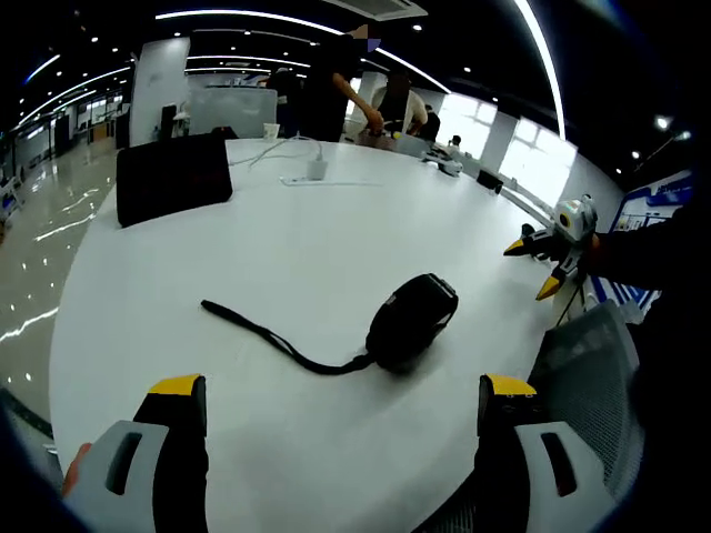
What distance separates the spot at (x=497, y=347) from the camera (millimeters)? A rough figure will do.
278 mm
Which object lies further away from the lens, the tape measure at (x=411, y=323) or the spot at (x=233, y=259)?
The spot at (x=233, y=259)
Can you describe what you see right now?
A small black pouch-like object with a strap lies on a white table between your yellow-tipped gripper fingers, with people and bright windows in an office-like room behind.
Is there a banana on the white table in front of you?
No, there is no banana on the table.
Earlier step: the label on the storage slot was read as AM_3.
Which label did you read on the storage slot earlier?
AM_3
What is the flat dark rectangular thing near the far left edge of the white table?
A flat black panel or case
